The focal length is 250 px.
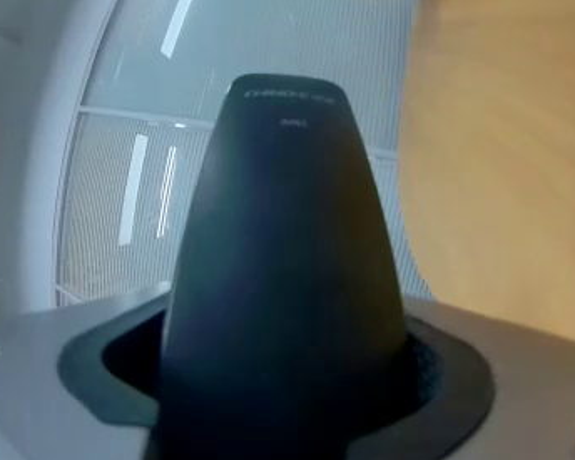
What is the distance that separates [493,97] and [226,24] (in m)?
1.106

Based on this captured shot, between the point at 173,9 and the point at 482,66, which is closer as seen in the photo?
the point at 482,66

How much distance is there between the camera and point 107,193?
3.279 ft

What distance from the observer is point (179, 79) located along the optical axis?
3.004 feet

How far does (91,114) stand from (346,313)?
1.475 m

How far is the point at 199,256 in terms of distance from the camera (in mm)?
79

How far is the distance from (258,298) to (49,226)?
1625 millimetres

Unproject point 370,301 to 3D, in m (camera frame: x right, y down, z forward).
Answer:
(0.026, 0.023, 0.081)

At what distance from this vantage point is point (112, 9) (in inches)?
36.00

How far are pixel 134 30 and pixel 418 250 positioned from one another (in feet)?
5.135

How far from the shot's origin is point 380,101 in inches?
33.26

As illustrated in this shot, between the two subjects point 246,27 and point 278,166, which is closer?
point 278,166

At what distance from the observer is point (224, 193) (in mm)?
90

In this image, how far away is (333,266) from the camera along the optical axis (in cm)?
8.3

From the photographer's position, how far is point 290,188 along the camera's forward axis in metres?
0.093

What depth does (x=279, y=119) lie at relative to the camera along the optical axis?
10.0 cm

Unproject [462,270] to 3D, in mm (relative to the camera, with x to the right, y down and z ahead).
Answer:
(259, 72, 352)

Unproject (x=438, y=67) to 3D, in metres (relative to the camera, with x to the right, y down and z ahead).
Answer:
(0.361, -0.349, 0.455)

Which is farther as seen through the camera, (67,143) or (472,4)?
(67,143)

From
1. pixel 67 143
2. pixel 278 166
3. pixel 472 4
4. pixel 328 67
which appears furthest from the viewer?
pixel 67 143

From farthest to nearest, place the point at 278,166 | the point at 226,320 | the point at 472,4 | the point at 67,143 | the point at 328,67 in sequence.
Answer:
the point at 67,143 > the point at 328,67 > the point at 472,4 > the point at 278,166 > the point at 226,320

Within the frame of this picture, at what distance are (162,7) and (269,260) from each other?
152.9cm

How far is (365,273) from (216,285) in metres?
0.047
